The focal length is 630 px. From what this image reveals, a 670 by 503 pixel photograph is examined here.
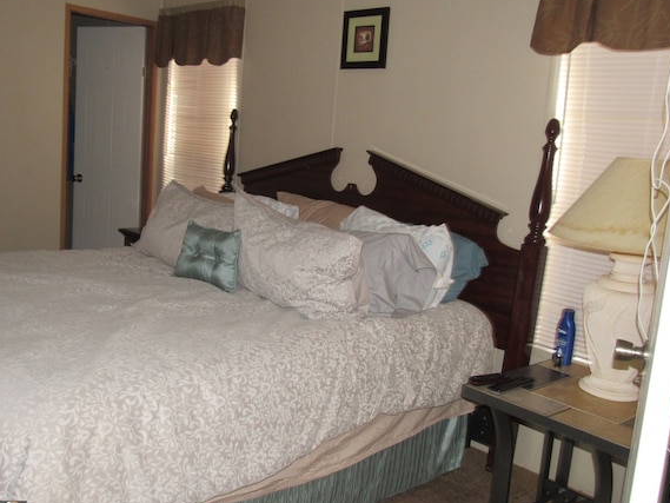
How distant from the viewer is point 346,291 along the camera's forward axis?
85.9 inches

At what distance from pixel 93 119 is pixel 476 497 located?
3689 millimetres

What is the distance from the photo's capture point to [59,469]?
1.34m

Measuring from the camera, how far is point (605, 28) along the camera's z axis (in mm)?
2237

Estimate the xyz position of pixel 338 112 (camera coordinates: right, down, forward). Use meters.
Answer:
(0.02, -0.72, 3.24)

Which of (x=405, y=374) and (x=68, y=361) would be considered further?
(x=405, y=374)

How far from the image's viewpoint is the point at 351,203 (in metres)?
3.06

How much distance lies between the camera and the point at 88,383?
4.87 feet

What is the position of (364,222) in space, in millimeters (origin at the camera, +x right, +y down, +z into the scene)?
(125, -126, 2685)

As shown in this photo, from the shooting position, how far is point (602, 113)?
2330 mm

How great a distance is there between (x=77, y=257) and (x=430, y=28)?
75.0 inches

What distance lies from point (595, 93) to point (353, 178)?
120 centimetres

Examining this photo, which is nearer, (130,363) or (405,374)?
(130,363)

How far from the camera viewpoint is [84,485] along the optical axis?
54.7 inches

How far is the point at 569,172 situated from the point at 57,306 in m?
1.92

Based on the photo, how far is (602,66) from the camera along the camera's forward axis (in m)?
2.32

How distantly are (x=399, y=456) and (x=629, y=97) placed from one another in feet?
5.04

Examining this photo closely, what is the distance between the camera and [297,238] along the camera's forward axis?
2.31m

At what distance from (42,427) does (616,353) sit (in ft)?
3.88

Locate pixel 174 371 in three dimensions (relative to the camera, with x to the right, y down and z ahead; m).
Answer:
(-0.41, 0.31, 1.62)

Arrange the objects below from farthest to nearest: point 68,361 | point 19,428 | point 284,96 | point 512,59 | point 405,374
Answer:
point 284,96
point 512,59
point 405,374
point 68,361
point 19,428

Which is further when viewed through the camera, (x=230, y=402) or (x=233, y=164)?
(x=233, y=164)

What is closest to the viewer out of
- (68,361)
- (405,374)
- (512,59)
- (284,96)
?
(68,361)
